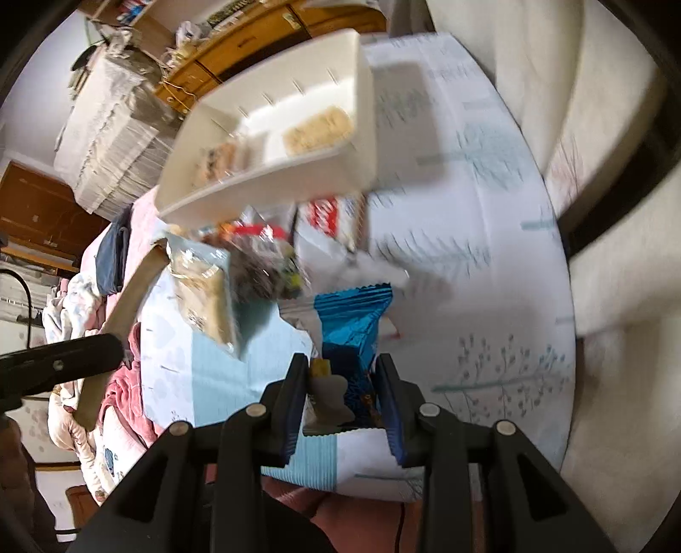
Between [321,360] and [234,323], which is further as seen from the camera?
[234,323]

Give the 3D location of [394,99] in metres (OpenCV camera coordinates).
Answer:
(0.073, -0.267, 0.282)

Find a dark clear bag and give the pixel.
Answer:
(264, 272)

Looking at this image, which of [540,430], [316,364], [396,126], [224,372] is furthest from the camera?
[224,372]

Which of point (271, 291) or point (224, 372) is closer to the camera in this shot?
point (271, 291)

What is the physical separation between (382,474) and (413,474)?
0.105 ft

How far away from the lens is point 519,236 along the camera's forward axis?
0.205 meters

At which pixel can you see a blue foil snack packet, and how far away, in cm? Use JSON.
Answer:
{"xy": [351, 323], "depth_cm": 11.1}

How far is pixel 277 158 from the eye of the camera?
33.4 centimetres

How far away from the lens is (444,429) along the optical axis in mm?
66

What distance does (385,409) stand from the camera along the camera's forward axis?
9.1cm

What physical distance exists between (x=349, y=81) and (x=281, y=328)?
14.44 inches

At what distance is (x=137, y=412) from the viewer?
0.585 meters

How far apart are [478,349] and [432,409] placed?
0.527 ft

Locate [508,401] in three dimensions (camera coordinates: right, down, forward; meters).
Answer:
(0.153, 0.100, 0.187)

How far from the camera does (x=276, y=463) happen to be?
0.209 ft

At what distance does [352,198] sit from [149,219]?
2.864 feet

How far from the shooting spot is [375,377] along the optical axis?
4.37 inches

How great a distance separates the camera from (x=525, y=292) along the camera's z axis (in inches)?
7.74
